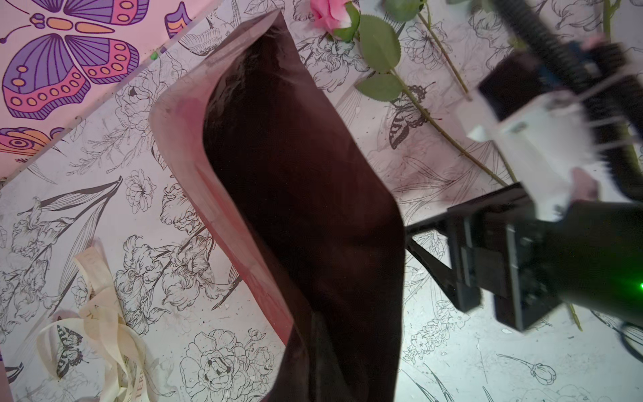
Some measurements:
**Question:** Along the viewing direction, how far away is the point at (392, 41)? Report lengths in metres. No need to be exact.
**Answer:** About 0.27 m.

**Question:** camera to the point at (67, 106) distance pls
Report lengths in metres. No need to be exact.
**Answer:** About 0.40 m.

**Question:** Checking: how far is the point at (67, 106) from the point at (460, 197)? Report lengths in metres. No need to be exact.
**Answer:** About 0.63 m.

